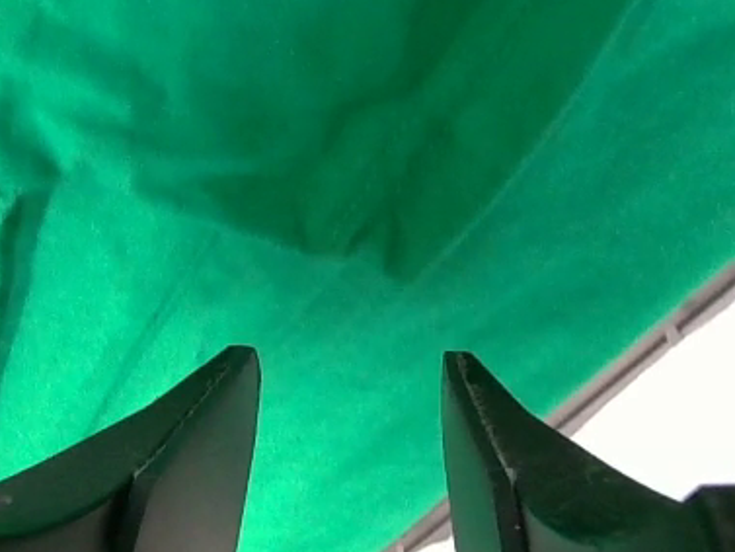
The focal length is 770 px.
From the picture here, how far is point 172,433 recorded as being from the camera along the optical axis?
3.89 inches

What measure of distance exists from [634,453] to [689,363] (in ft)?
0.145

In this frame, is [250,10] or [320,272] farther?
[320,272]

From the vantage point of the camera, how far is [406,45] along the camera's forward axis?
131mm

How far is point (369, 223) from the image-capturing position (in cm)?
15.0

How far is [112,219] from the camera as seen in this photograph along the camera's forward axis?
0.496ft

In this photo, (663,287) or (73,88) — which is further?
(663,287)

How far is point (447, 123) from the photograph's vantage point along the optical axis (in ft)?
0.456

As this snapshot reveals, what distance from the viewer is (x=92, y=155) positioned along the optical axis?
0.137 metres

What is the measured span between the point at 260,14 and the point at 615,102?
2.65 inches

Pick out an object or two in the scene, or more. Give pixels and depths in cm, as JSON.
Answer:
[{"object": "green cloth", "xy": [254, 39], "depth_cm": 12.4}]

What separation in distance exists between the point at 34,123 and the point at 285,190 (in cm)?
4.5

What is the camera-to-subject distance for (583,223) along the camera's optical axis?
16.4cm

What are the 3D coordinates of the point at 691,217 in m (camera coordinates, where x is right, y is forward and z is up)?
(0.070, 0.164, 0.013)

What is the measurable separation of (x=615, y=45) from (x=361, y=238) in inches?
2.31

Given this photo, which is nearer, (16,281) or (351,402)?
(16,281)

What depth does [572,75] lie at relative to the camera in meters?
0.133

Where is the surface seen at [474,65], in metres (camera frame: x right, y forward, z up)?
(0.019, 0.132, 0.036)
